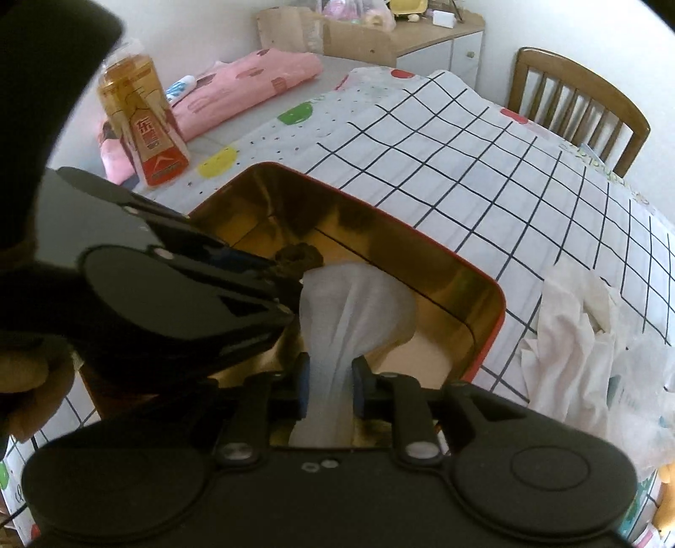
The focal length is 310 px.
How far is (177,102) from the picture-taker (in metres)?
0.419

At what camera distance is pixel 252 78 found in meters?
0.393

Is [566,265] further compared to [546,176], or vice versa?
[546,176]

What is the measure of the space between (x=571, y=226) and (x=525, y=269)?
0.092m

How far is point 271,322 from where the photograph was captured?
110 mm

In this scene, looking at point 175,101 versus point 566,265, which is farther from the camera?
point 175,101

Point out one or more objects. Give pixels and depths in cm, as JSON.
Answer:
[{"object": "tin", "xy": [498, 324], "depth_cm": 12.9}, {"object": "scrunchie", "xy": [297, 252], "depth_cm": 21.0}, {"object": "red-and-gold bottle", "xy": [143, 126], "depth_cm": 23.9}, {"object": "bunched white cloth", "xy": [354, 304], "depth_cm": 14.9}]

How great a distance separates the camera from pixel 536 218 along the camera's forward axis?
0.241 meters

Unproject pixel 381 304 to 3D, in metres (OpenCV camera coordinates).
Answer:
(0.024, 0.008, 0.151)

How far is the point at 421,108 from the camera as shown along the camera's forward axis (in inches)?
12.69

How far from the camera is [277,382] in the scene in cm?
9.6

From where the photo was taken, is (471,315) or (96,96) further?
(96,96)

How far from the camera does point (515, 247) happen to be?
22.7 cm

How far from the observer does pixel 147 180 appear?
0.946ft

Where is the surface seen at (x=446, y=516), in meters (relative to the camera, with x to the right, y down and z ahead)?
(0.018, 0.037, 0.039)

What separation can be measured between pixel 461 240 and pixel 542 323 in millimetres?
92

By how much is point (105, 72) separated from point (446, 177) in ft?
1.157

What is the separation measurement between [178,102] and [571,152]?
60.7 centimetres
